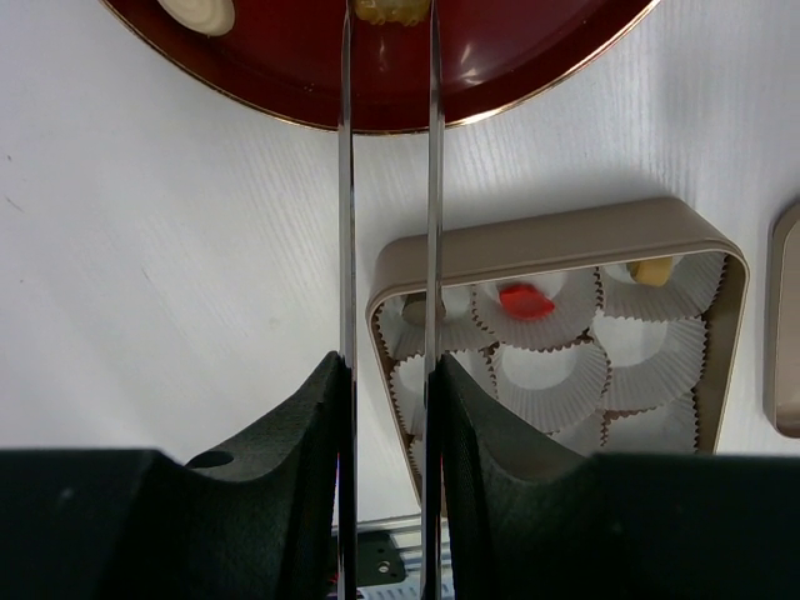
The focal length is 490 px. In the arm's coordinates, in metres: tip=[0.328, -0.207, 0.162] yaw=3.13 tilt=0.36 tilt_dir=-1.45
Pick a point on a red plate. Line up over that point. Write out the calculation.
Red plate: at (506, 49)
Going straight down, the gripper lands at: (405, 207)
Offset right in the image ≈ 0.047 m
Offset up in the image ≈ 0.080 m
Image right, in the arm's axes = (cos(yaw), sin(yaw)) = (cos(3.13), sin(3.13)) = (-1.000, 0.012)
Image up, in the arm's axes = (-sin(yaw), cos(yaw)) = (-0.012, -1.000)
Move = offset right × image right + offset up × image up = 0.047 × (-1.000, 0.012) + 0.080 × (-0.012, -1.000) = (-0.048, -0.079) m
Goal = tip + move = (0.328, -0.207) + (-0.048, -0.079) = (0.280, -0.286) m
Length of the move = √((-0.048)² + (-0.079)²) = 0.092 m
Already lined up (within 0.02 m)? 0.092 ≥ 0.02, so no
